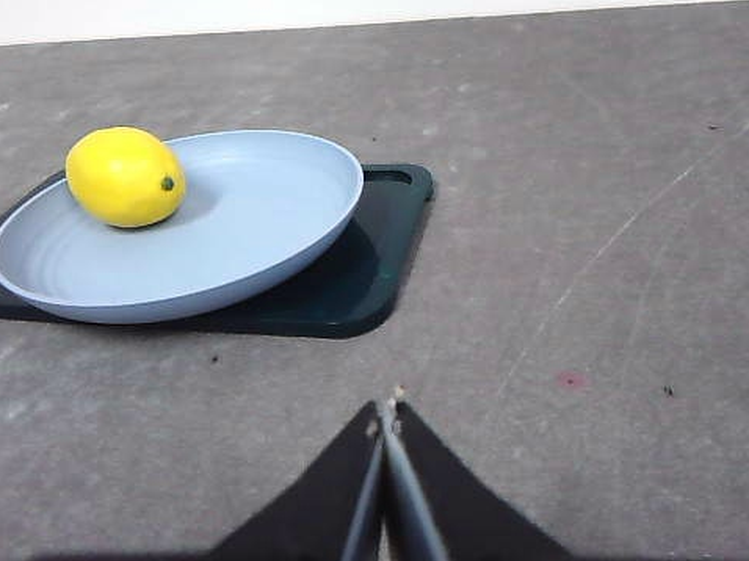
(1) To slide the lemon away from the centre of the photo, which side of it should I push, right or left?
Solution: right
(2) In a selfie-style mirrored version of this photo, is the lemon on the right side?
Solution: yes
